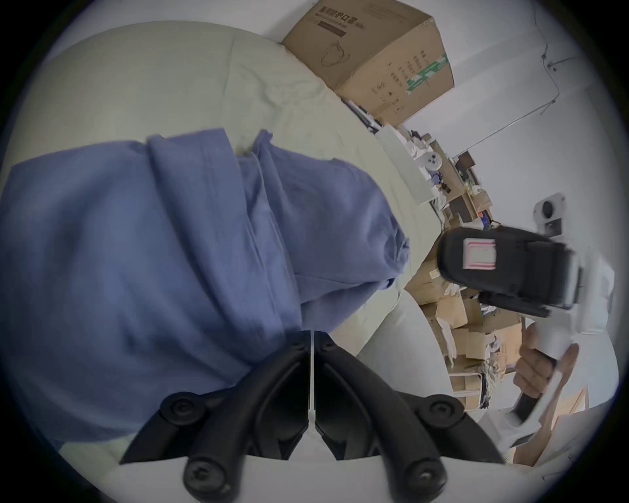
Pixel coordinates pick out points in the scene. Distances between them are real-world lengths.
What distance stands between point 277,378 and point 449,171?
1.73 metres

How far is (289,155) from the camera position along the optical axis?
17.2 cm

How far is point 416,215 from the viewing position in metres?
0.45

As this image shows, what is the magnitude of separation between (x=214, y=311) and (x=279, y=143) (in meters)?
0.19

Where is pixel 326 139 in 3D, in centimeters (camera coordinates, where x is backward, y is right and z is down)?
(-27.1, 1.9, -18.7)

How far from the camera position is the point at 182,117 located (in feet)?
0.39

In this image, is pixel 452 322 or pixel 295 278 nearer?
pixel 295 278

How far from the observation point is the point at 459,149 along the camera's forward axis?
180.7cm

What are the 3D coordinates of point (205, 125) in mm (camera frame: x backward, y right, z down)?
(-133, -106, -123)

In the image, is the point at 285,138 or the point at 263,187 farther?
the point at 285,138

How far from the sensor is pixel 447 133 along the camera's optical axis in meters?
1.78

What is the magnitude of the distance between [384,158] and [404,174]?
0.10 m

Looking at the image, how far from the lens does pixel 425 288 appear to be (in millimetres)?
1080

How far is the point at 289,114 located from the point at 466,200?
2.22 m

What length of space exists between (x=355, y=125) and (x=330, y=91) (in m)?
0.20

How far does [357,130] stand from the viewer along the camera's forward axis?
1.346ft

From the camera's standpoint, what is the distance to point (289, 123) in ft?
0.72

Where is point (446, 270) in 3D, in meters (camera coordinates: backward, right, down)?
(-0.095, 0.080, 0.011)

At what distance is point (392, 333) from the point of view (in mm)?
237

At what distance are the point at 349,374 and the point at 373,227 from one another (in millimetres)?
153

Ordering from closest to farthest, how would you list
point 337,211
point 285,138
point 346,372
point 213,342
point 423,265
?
point 346,372 < point 213,342 < point 337,211 < point 285,138 < point 423,265

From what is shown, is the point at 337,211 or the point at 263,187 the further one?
the point at 337,211

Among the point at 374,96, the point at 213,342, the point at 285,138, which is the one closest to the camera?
the point at 213,342
